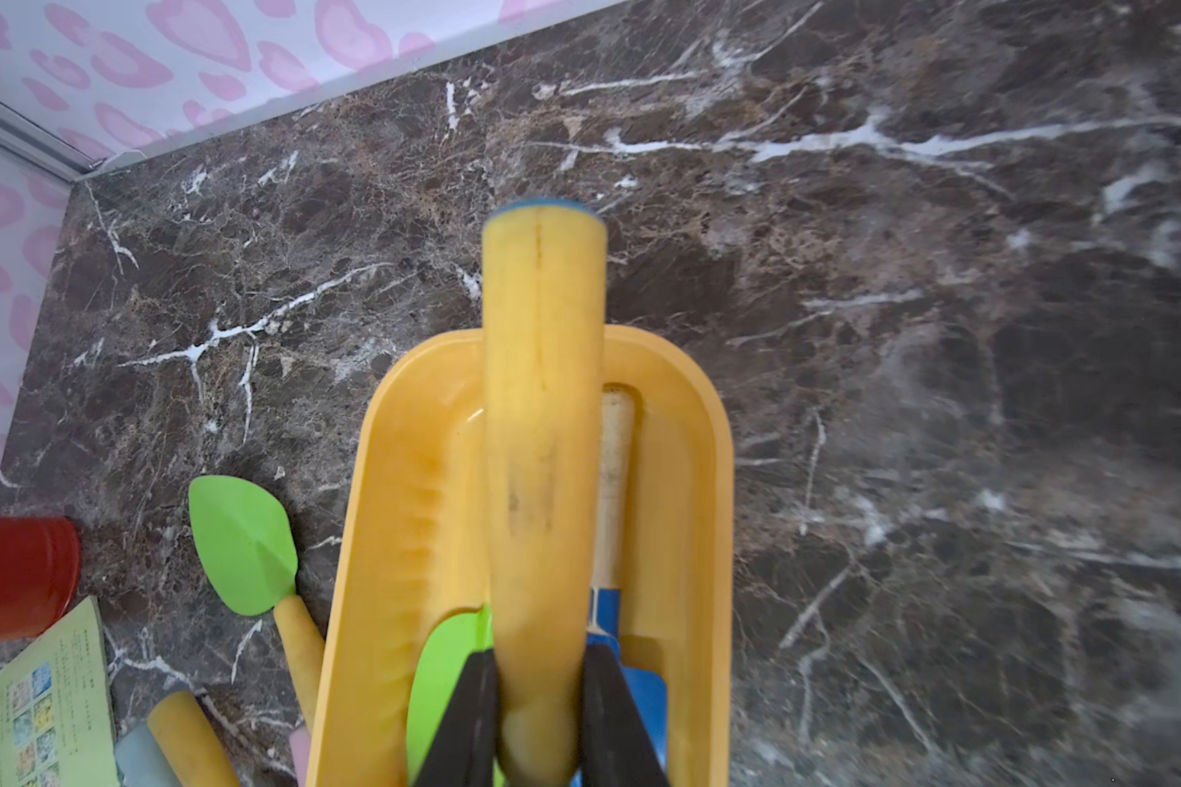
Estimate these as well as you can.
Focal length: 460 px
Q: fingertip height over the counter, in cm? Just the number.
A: 14.7
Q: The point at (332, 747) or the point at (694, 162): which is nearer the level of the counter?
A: point at (694, 162)
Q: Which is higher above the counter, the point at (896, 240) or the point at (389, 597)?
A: point at (389, 597)
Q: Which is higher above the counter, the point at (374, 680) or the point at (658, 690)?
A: point at (374, 680)
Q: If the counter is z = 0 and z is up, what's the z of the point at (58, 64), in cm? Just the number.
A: 6.9
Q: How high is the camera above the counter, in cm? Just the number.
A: 24.4
